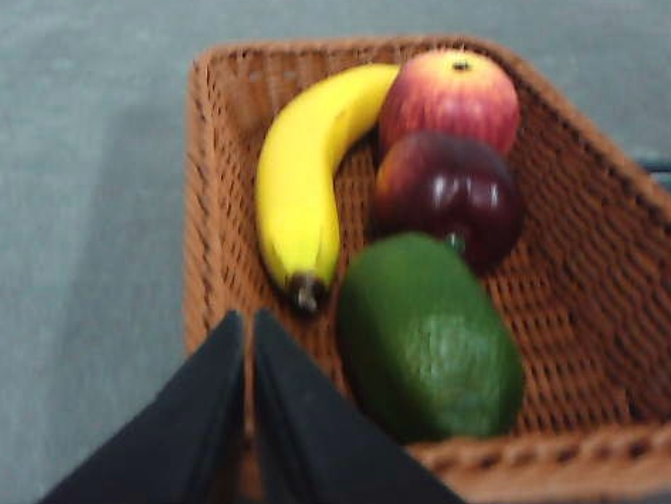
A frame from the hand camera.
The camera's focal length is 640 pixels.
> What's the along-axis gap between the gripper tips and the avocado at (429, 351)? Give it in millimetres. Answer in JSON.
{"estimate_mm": 67}
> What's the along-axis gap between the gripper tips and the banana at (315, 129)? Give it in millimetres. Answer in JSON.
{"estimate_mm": 210}
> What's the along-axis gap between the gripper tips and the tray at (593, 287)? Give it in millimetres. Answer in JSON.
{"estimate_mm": 132}
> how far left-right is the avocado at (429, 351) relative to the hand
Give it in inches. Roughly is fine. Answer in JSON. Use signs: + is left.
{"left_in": -2}
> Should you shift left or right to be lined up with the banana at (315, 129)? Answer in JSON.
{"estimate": "right"}
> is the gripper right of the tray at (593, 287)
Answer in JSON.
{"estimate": false}
